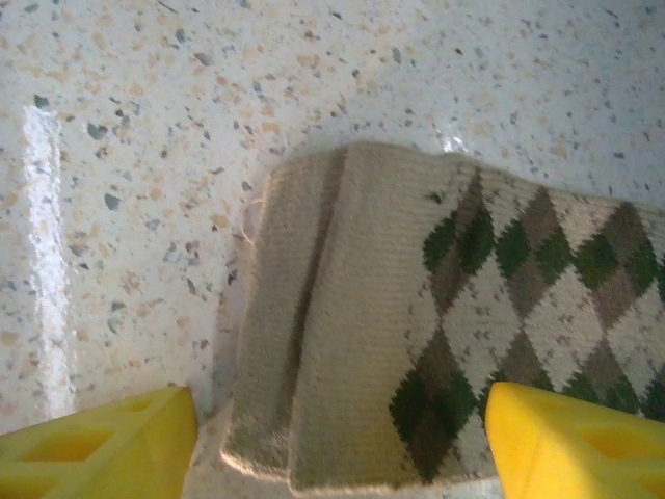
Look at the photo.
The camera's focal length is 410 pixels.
### Tell me which of the tan argyle fabric sock at (416, 312) and the surface at (634, 131) sits nearer to the lens.
The tan argyle fabric sock at (416, 312).

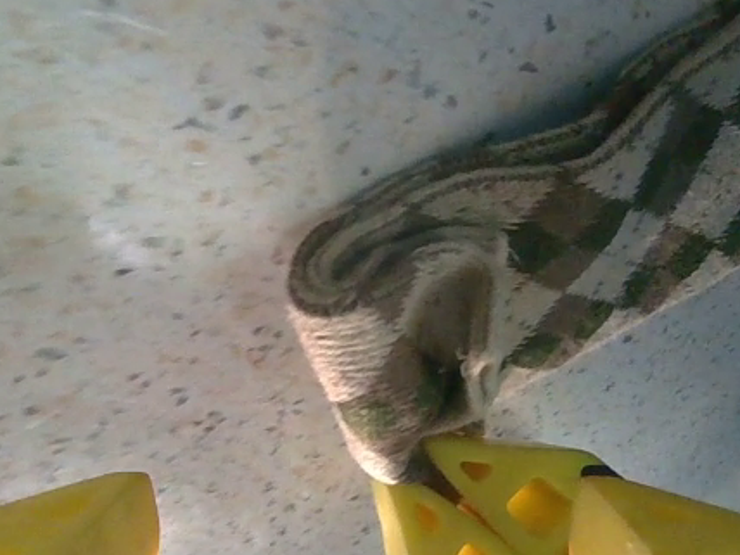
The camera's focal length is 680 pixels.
### Tell me which of the surface at (391, 479) and the surface at (382, 253) sits nearer to the lens.
The surface at (382, 253).

